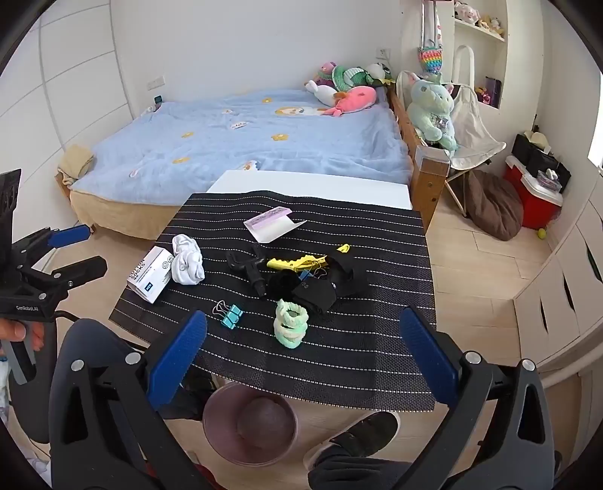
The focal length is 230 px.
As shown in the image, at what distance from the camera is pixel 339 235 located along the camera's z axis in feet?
1.064

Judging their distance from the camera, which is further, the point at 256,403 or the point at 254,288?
the point at 256,403

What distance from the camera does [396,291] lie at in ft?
0.839

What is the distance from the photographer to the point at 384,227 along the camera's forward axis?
0.328 m

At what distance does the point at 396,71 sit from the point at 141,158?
142.8 centimetres

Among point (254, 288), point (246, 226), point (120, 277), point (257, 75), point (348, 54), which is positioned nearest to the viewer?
point (254, 288)

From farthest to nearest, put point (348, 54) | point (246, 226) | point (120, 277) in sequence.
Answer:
point (348, 54)
point (120, 277)
point (246, 226)

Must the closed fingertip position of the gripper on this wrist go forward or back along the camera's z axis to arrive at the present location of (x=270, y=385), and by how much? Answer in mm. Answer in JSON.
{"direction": "forward", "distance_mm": 66}

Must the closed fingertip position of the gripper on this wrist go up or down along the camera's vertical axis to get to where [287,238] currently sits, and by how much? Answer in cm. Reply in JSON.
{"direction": "up", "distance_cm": 4.6}

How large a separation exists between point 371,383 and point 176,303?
24.4 centimetres

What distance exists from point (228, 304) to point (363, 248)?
0.187m

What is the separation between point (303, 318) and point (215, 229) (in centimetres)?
21.9

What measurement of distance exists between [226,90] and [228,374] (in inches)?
72.32

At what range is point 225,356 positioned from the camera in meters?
0.215

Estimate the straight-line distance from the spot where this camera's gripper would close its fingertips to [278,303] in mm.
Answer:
94

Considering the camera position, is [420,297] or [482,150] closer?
[420,297]

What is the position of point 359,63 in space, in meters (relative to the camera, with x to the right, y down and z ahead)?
(0.360, -1.118, 1.077)

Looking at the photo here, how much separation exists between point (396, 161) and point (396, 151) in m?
0.054

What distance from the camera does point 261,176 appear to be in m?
0.457

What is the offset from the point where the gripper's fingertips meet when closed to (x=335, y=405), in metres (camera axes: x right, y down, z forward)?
(0.031, 0.113, 0.048)

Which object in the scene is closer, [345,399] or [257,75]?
[345,399]

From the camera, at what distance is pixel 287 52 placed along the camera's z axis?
3.713 ft

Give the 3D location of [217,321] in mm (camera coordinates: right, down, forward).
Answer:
(-96, 88, 242)

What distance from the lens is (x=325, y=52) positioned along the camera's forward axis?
3.550 feet

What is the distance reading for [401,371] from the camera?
0.191m

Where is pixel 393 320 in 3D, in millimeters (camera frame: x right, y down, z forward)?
(101, 83, 232)

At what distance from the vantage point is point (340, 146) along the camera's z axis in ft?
2.266
